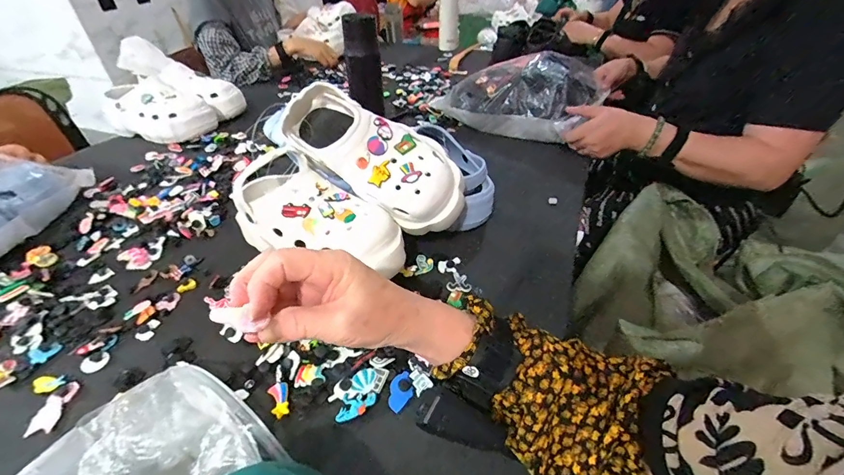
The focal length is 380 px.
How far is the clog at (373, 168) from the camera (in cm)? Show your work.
Opposite edges: (296, 93), (459, 215)
Real size ≈ 26.1 cm
Apparent size = √((459 − 296)² + (215 − 93)²) = 204 px
Depth = focal length × real size / apparent size = 380 × 26.1 / 204 = 48.6 cm
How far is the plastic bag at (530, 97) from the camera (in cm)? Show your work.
Opposite edges: (430, 106), (607, 93)
Real size ≈ 40.7 cm
Apparent size = √((607 − 430)² + (106 − 93)²) = 177 px
Depth = focal length × real size / apparent size = 380 × 40.7 / 177 = 87.4 cm
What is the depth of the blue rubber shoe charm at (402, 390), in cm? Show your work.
Opposite edges: (403, 371), (399, 413)
Real size ≈ 4.1 cm
Apparent size = √((403 − 399)² + (413 − 371)²) = 42 px
Depth = focal length × real size / apparent size = 380 × 4.1 / 42 = 37.1 cm
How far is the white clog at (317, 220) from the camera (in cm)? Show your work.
Opposite edges: (240, 173), (393, 276)
Real size ≈ 22.7 cm
Apparent size = √((393 − 240)² + (276 − 173)²) = 184 px
Depth = focal length × real size / apparent size = 380 × 22.7 / 184 = 46.9 cm
